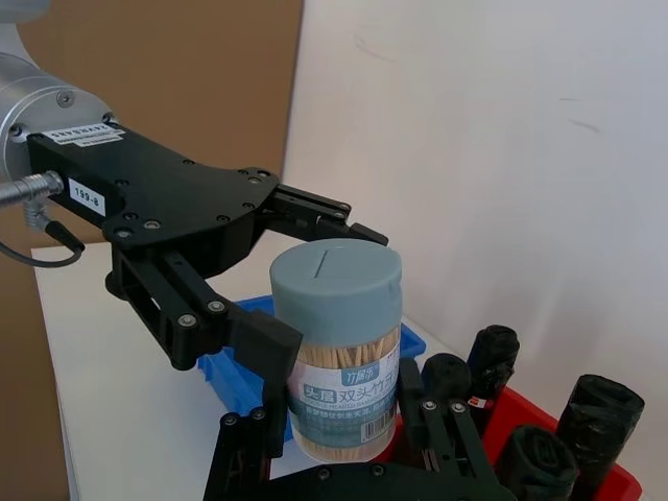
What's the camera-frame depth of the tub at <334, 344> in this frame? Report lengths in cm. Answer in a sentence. The estimated depth of the tub at <334, 344> from the camera is 13.0cm.
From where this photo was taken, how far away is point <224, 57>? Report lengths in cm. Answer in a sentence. The distance between the lens and point <224, 57> is 73.4cm.
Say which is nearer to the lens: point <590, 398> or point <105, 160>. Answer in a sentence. In this photo, of point <590, 398> and point <105, 160>, the one closer to the camera is point <105, 160>.
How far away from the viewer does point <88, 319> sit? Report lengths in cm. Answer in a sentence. Point <88, 319> lies at roughly 53.6cm from the camera.
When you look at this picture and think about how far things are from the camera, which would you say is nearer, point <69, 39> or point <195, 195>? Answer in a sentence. Point <69, 39> and point <195, 195> differ in depth, and the closer of them is point <195, 195>.
